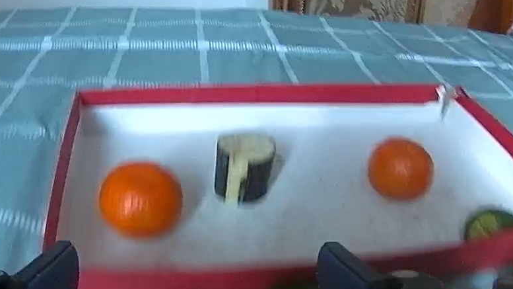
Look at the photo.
To put the orange at pixel (140, 199) where the tray at pixel (306, 199) is, should it go right or left in the photo?
Right
Is the width of the orange at pixel (140, 199) greater than 20mm?
Yes
